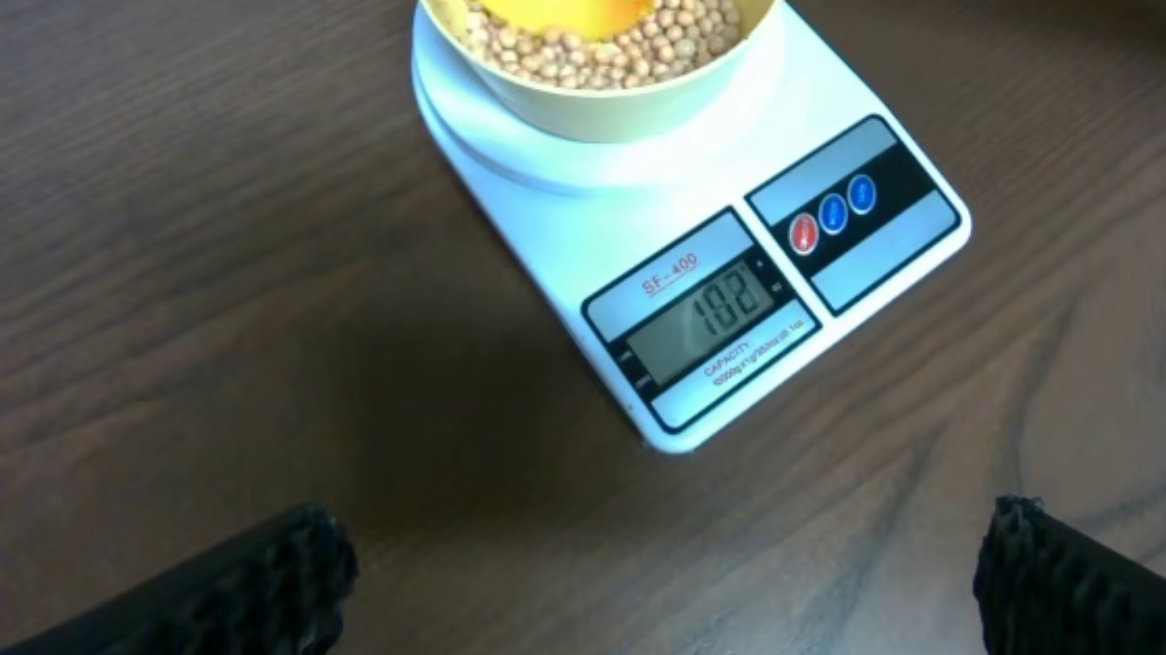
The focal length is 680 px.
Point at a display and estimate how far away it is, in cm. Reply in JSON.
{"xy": [728, 302], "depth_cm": 23.9}
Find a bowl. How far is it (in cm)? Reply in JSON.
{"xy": [607, 115], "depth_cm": 21.5}
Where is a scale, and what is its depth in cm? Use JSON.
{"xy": [718, 240], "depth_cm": 24.5}
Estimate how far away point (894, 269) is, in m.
0.249
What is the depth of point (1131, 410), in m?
0.251
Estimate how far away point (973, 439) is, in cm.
24.4
